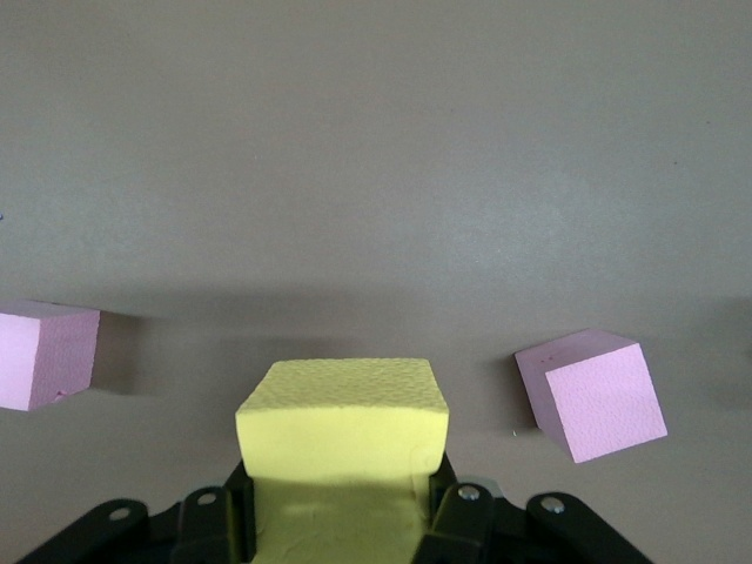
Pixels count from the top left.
Which word wrongly describes where the yellow block near (x=343, y=437) is relative to the pink block near (x=589, y=384), left or right?
=> Right
After turning the image 90 degrees clockwise, is the yellow block near (x=343, y=437) above or below the pink block near (x=589, y=384)?
=> Above
Were the two exactly the same model, which would appear bigger in this gripper's view, the pink block near (x=589, y=384) or the yellow block near (x=343, y=437)?
=> The yellow block
Would an on-camera flash light the pink block near (x=589, y=384) more strongly than the yellow block near (x=343, y=437)?
=> No
